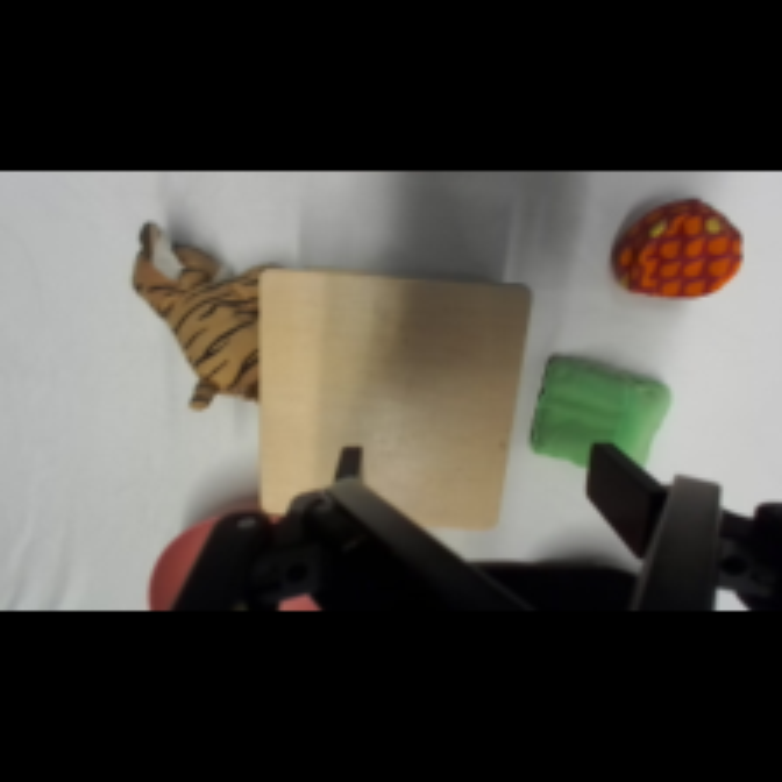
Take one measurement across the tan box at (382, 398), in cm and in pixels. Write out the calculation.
Real span ≈ 15.0 cm
Edge pixels: (258, 389), (512, 409)
Apparent span = √((512 - 258)² + (409 - 389)²) = 255 px
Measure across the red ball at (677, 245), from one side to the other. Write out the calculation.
Real span ≈ 6.4 cm
Edge pixels: (677, 200), (677, 298)
Apparent span = 298 - 200 = 98 px
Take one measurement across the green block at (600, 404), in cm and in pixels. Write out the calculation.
Real span ≈ 8.1 cm
Edge pixels: (581, 467), (613, 367)
Apparent span = √((613 - 581)² + (467 - 367)²) = 105 px
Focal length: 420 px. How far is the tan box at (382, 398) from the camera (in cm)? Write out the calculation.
Depth = focal length × real span / apparent span = 420 × 15.0 / 255 = 24.7 cm
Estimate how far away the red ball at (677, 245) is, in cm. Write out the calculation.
Depth = focal length × real span / apparent span = 420 × 6.4 / 98 = 27.4 cm
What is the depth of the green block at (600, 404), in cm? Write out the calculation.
Depth = focal length × real span / apparent span = 420 × 8.1 / 105 = 32.4 cm
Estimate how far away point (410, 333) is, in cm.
24.1
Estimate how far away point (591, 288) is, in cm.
33.1
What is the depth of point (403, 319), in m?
0.239
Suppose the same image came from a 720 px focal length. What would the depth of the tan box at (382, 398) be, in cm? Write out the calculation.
Depth = focal length × real span / apparent span = 720 × 15.0 / 255 = 42.4 cm
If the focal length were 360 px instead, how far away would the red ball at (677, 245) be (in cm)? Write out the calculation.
Depth = focal length × real span / apparent span = 360 × 6.4 / 98 = 23.5 cm
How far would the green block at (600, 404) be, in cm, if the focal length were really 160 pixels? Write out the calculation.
Depth = focal length × real span / apparent span = 160 × 8.1 / 105 = 12.3 cm
